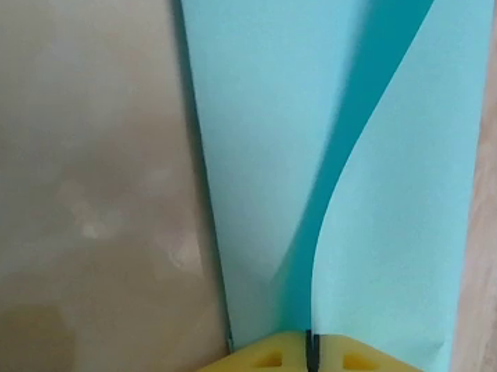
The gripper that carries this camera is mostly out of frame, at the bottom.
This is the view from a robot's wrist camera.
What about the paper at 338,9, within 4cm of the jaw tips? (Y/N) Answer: N
